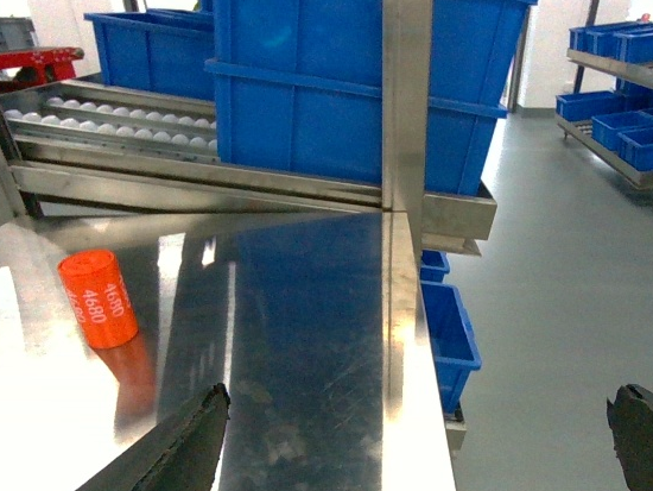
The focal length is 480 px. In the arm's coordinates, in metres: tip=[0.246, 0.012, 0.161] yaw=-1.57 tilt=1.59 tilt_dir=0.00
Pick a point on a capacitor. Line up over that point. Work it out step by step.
Capacitor: pixel (99, 297)
Going straight down, the gripper lands: below the picture
Gap right in the picture ≈ -0.260 m
Gap up in the picture ≈ 0.285 m
Picture right, in the arm's axes = (cos(yaw), sin(yaw)) = (cos(-1.57), sin(-1.57)) = (0.001, -1.000)
Picture up, in the arm's axes = (-sin(yaw), cos(yaw)) = (1.000, 0.001)
Move = gap right × picture right + gap up × picture up = -0.260 × (0.001, -1.000) + 0.285 × (1.000, 0.001) = (0.285, 0.260) m
Target = tip + move = (0.246, 0.012) + (0.285, 0.260) = (0.531, 0.272) m
Distance to move = √(0.285² + 0.260²) = 0.386 m
Lined up before moving (within 0.02 m)? 0.386 ≥ 0.02, so no
